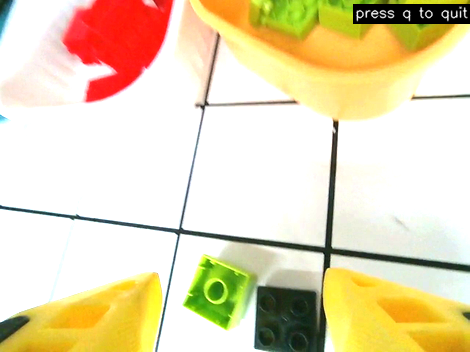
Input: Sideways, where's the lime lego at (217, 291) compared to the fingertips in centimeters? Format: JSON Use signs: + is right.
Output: {"right_cm": -1.2}
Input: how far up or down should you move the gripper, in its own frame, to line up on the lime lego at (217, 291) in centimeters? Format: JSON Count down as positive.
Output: {"down_cm": 5.9}
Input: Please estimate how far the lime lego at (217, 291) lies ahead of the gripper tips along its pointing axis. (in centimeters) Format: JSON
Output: {"result_cm": 5.1}
